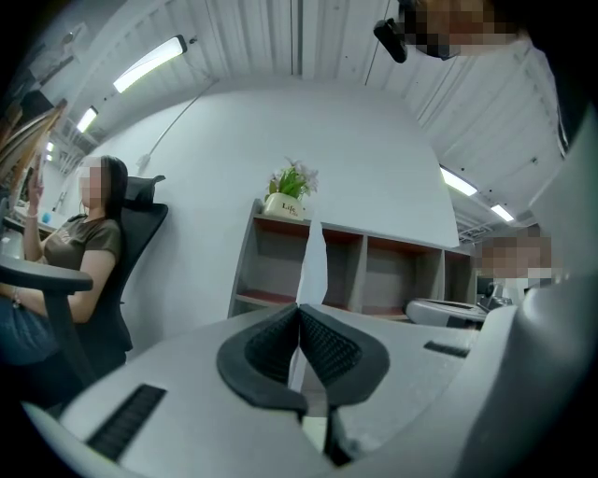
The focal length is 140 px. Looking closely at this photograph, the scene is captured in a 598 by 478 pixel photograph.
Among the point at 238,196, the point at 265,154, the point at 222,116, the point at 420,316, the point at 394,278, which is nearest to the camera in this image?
the point at 420,316

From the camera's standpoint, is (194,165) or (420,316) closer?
(420,316)

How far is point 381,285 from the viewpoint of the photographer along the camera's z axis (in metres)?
0.46

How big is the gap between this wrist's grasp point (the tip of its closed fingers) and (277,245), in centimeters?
38.3

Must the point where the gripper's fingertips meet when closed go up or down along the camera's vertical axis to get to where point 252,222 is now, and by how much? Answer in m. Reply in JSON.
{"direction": "up", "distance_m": 0.094}

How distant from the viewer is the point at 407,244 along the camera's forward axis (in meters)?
0.37

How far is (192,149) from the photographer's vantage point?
24.84 inches

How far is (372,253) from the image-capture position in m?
0.48

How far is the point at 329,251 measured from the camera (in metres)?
0.48

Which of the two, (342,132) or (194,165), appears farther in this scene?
(342,132)

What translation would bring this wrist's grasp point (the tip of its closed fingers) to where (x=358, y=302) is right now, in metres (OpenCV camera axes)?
(0.142, 0.109, 0.212)

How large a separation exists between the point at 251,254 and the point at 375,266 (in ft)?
1.39

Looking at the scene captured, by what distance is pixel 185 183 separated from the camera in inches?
22.21

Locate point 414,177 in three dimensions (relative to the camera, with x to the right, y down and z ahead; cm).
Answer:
(63.9, -33.2, 61.8)

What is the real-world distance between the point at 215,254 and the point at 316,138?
734 millimetres

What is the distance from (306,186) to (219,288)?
459mm

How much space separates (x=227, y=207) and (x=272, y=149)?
36.2cm

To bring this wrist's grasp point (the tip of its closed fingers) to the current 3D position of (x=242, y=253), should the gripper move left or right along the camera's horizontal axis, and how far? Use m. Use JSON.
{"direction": "left", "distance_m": 0.149}

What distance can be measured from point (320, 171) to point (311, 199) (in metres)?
0.16

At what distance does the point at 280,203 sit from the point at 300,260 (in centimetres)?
20.4

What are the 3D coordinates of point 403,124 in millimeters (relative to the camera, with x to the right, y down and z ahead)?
(823, -894, 778)

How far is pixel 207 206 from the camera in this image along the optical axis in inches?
20.85

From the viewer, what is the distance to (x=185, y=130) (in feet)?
2.28

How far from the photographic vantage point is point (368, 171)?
1.983ft

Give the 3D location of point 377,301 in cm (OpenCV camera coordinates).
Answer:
(28.2, 22.7, 44.0)

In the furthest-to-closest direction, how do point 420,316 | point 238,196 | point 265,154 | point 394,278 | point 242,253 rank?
point 265,154 → point 238,196 → point 394,278 → point 242,253 → point 420,316

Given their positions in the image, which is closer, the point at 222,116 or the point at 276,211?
the point at 276,211
